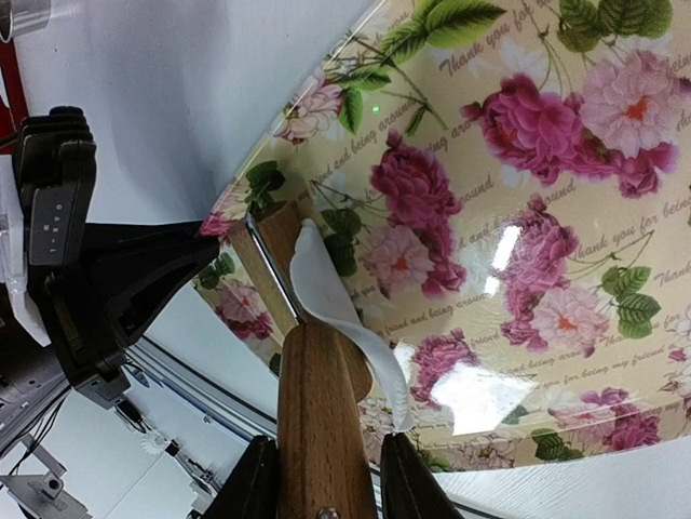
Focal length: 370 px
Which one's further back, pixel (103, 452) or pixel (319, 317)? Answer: I think pixel (103, 452).
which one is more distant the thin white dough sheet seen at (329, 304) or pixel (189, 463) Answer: Pixel (189, 463) is the farther one.
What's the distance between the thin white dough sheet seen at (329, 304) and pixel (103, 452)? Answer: About 162.8 cm, straight-line.
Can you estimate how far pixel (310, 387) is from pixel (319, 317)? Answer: Close to 3.3 cm.
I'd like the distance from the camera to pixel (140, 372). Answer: Depth: 46.3 cm.
